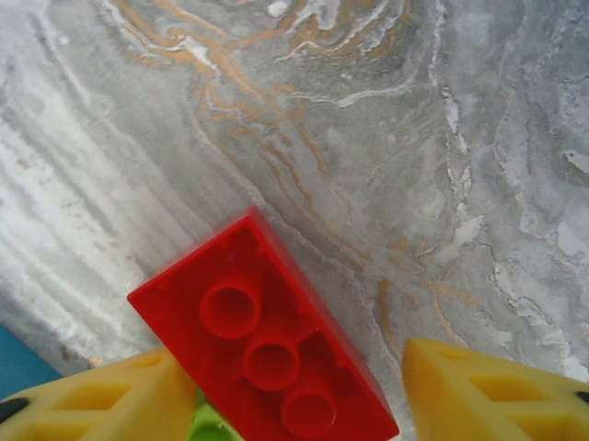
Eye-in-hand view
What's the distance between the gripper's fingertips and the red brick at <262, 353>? 15 millimetres.
